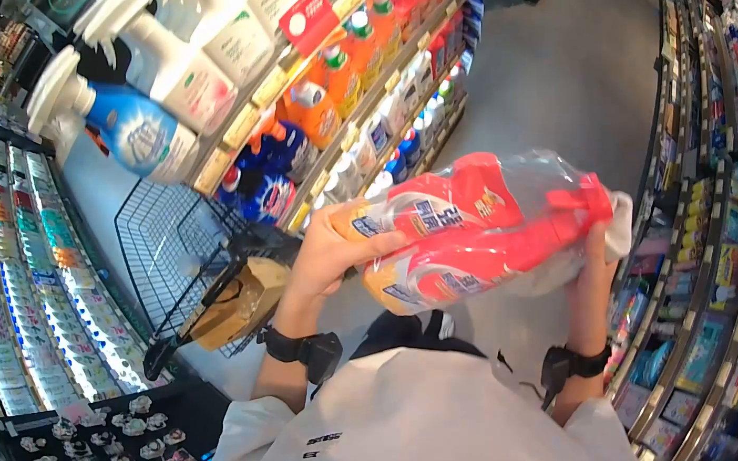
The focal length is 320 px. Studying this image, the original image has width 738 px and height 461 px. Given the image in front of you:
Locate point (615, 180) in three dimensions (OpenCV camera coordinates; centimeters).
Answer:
(169.7, -35.3, 174.3)

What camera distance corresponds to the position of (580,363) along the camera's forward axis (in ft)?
1.02

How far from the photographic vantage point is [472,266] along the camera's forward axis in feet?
1.00

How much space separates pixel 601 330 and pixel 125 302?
2421 millimetres

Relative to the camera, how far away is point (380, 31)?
64.1 centimetres

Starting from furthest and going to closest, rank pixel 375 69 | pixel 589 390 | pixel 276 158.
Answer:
pixel 375 69
pixel 276 158
pixel 589 390

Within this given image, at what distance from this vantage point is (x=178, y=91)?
332 millimetres

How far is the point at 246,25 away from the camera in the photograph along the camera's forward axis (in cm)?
35.1

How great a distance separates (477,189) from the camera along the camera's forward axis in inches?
10.88

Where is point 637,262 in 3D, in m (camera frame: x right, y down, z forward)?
(1.261, 0.154, 1.131)

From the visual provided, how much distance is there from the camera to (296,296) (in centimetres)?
33.7

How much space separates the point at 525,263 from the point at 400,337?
452mm

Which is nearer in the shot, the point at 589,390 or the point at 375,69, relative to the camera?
the point at 589,390

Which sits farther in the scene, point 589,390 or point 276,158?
point 276,158

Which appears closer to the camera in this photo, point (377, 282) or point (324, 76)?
point (377, 282)

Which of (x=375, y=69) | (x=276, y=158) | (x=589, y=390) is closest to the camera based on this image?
(x=589, y=390)

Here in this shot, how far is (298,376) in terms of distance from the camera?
0.37 meters

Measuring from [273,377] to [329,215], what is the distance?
20.9 cm

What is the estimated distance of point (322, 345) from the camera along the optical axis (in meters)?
0.34

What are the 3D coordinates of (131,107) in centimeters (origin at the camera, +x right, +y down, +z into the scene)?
(-28.7, -14.5, 28.8)

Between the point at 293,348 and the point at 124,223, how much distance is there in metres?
1.04

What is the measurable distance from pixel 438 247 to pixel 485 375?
0.23 meters

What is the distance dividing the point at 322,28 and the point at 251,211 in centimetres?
40.0
